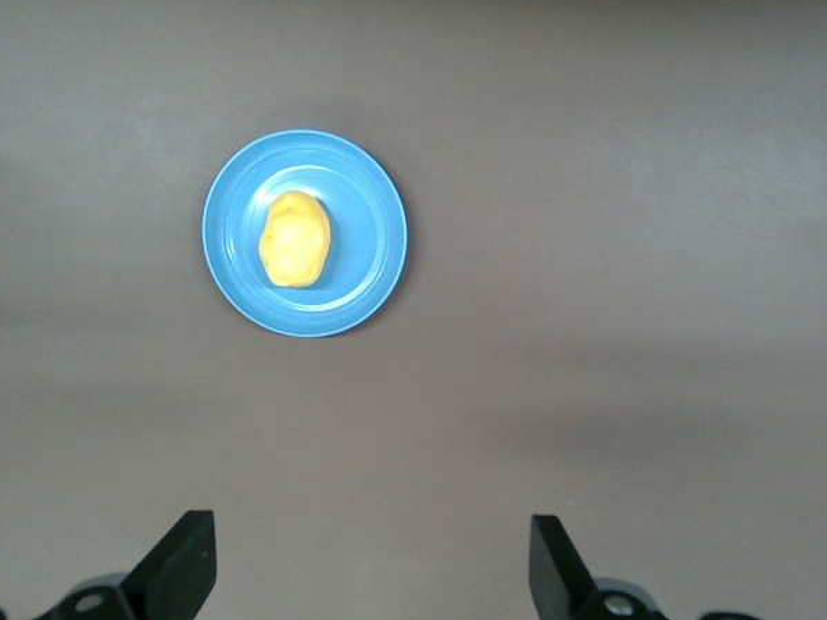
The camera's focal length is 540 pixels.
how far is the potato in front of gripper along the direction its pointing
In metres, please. 0.345 m.
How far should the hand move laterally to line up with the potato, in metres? 0.093 m left.
